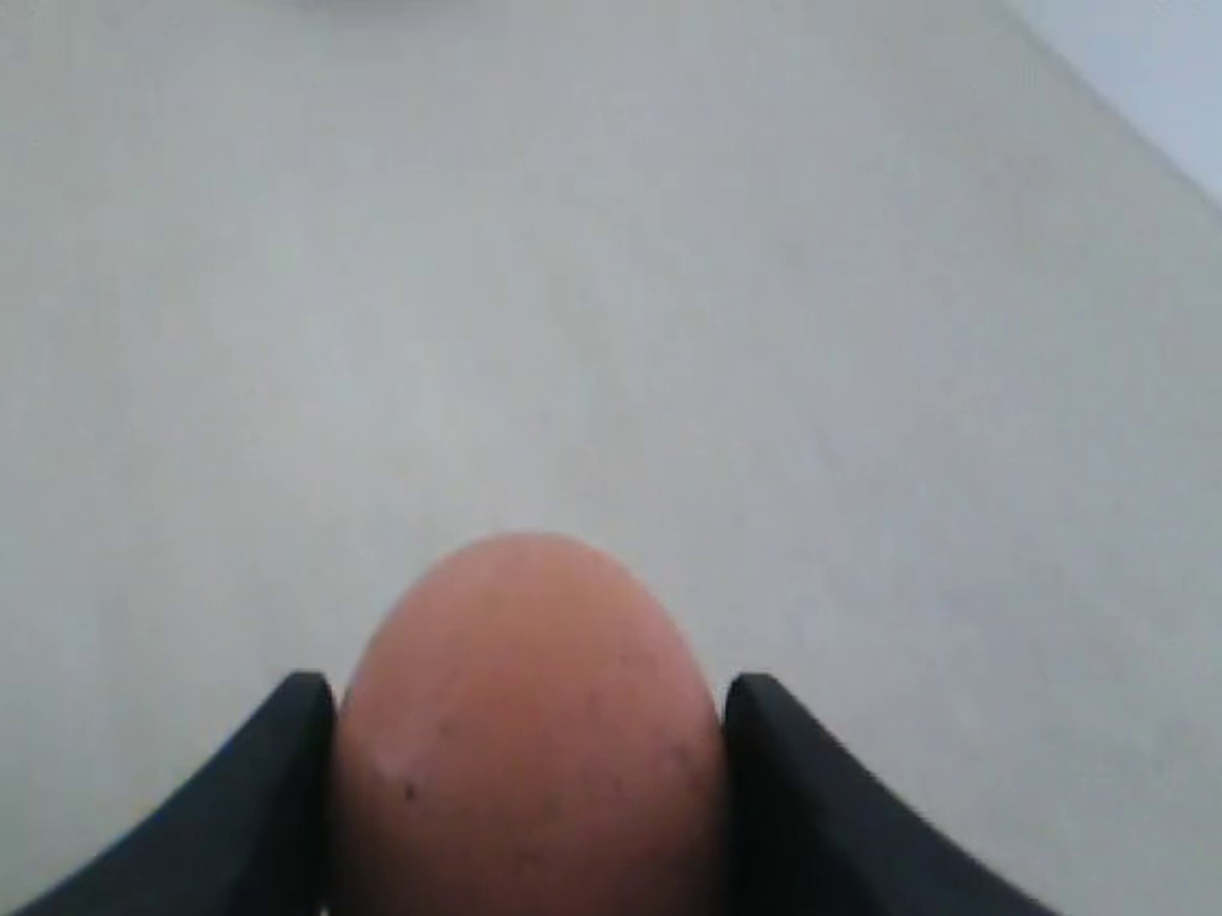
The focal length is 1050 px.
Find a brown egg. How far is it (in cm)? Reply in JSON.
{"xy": [529, 765], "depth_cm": 9.5}
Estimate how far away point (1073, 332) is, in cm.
46.1
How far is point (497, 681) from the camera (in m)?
0.10
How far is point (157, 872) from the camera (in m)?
0.08
